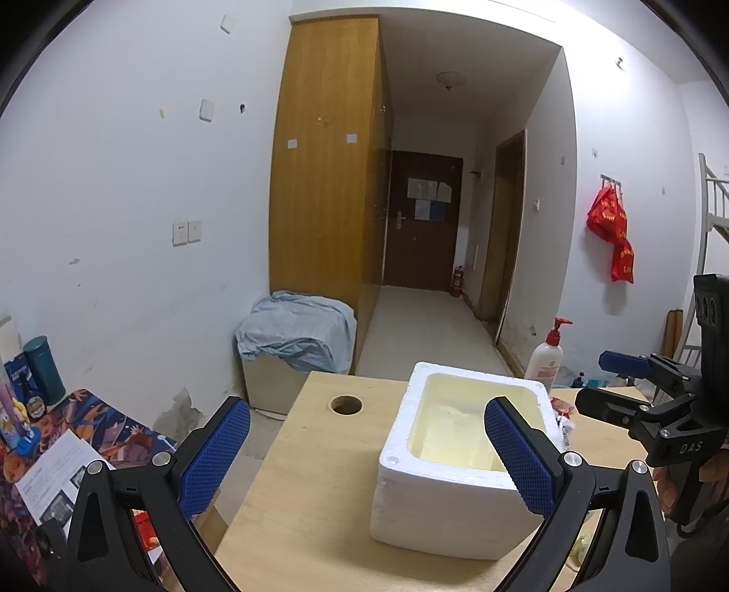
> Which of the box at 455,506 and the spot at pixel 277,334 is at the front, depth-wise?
the box at 455,506
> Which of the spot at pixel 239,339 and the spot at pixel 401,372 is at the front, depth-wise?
the spot at pixel 239,339
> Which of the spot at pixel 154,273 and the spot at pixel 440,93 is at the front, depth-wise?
the spot at pixel 154,273
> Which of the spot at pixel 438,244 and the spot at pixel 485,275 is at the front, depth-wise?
the spot at pixel 485,275
